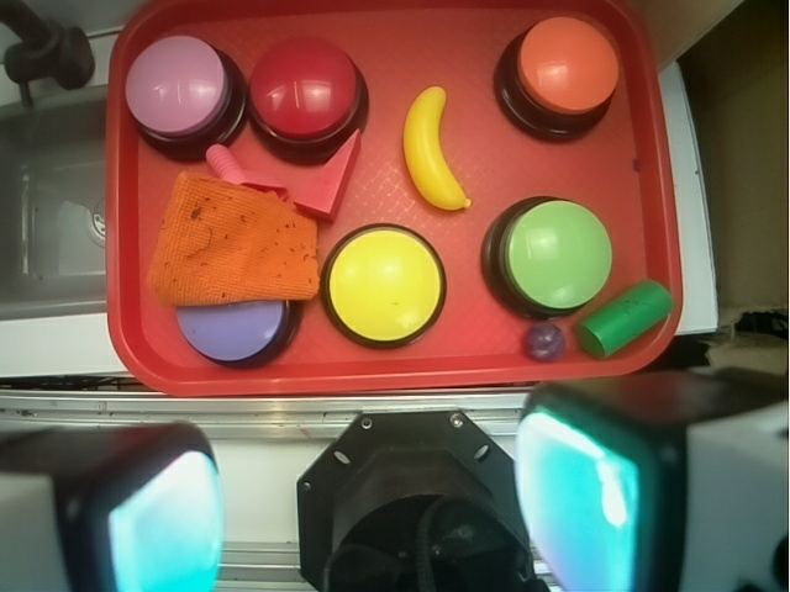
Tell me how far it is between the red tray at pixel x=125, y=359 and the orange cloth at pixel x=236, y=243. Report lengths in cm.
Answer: 12.7 cm
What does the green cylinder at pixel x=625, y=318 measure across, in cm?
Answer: 3.0 cm
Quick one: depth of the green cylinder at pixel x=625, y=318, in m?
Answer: 0.272 m
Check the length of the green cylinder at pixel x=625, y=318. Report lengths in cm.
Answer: 7.3 cm
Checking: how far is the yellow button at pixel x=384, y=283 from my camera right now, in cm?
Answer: 26.1 cm
